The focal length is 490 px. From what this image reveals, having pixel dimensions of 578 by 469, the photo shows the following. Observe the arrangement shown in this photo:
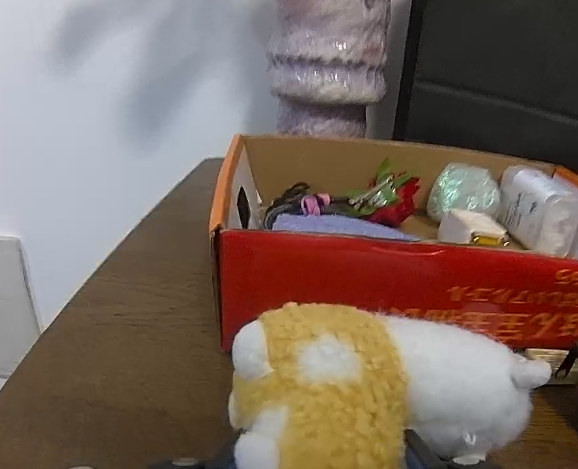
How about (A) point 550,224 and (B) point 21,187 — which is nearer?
(A) point 550,224

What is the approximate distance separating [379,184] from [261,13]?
29.2cm

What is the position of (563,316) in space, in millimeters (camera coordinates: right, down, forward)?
(155, 42, 243)

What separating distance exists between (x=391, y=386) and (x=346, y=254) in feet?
0.303

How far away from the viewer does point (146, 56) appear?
59.4 cm

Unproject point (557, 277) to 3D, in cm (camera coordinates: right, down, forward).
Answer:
(14.1, 1.8, 22.9)

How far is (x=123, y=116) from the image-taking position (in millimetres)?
629

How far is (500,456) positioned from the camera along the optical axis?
18.7cm

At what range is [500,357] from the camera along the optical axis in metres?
0.156

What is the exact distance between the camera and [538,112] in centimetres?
45.7

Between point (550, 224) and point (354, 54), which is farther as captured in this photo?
point (354, 54)

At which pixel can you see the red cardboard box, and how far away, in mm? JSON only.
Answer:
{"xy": [433, 289], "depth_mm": 230}

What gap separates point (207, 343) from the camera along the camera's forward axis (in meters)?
0.258

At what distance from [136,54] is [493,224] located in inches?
19.23

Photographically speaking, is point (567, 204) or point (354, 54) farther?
point (354, 54)

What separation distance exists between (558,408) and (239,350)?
18.1 cm

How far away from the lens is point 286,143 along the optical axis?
0.419m

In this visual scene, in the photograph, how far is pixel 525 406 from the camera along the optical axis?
0.152 m
